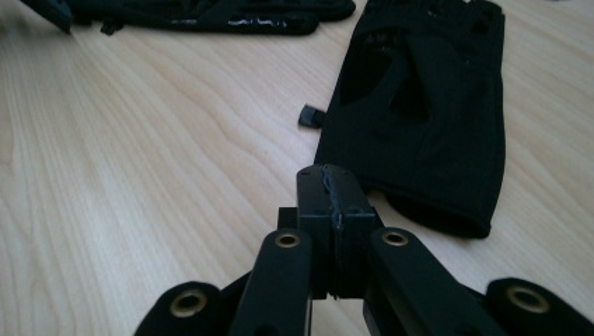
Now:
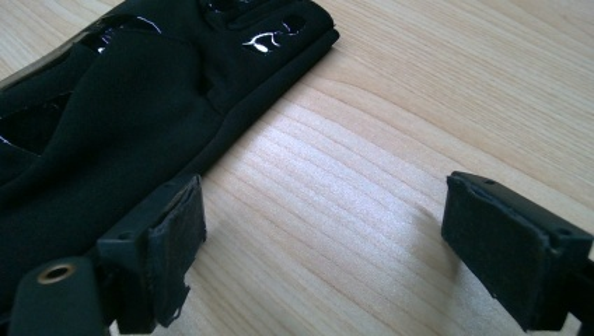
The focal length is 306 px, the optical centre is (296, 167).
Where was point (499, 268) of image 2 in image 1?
on the gripper
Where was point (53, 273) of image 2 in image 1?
on the gripper
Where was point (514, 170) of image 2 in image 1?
out of view
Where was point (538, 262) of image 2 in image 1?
on the gripper
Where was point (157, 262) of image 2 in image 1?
on the gripper
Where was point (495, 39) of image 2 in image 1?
out of view
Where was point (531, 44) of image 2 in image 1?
out of view
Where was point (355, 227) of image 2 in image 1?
out of view
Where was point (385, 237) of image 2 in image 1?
out of view
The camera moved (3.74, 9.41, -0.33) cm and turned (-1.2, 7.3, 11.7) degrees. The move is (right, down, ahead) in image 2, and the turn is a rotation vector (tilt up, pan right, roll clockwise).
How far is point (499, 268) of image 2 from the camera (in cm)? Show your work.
Match in image 1: it moves with the camera, so can't triangulate
Depth by eye ≈ 6.8 cm
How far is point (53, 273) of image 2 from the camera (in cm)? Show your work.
Match in image 1: it moves with the camera, so can't triangulate
Depth by eye ≈ 5.5 cm
